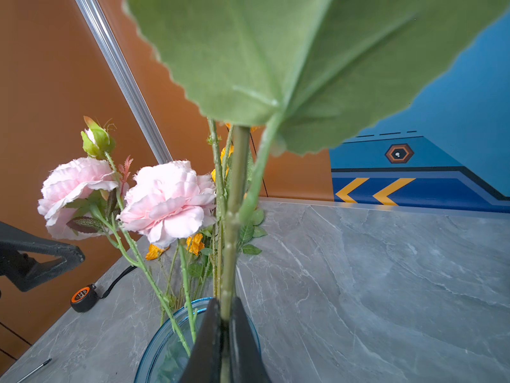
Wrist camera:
**Question:** What's the lateral misalignment of the vase at x=165, y=358 relative to the jaws in cm? Round it. Leave out the unit. Use signs: + is right.
**Answer:** -5

**Question:** In the tool frame, where vertically is the vase at x=165, y=358 compared with the gripper's line of pointing in cm? Round it. Leave out the unit. Use signs: + is down.
**Answer:** 12

**Question:** In 3D, how far are the fingertips from the yellow rose stem at x=220, y=201 in cm? Round it. Leave out the unit.
**Answer:** 8

**Question:** How far ahead along the tool axis is the vase at x=165, y=358 from the TCP in cm? Round it. Leave out the unit.
**Answer:** 4

